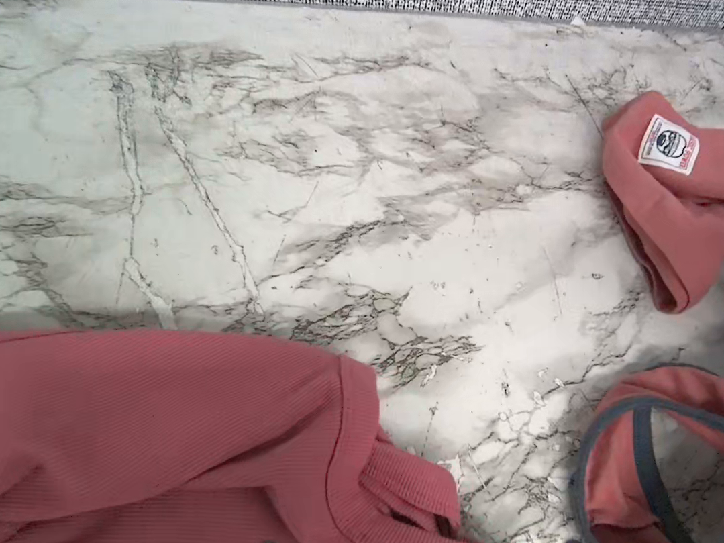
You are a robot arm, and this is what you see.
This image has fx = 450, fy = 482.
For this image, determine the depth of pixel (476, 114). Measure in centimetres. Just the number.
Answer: 38.4
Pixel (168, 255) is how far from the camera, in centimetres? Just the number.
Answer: 28.9
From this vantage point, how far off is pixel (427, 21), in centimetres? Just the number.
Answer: 44.1
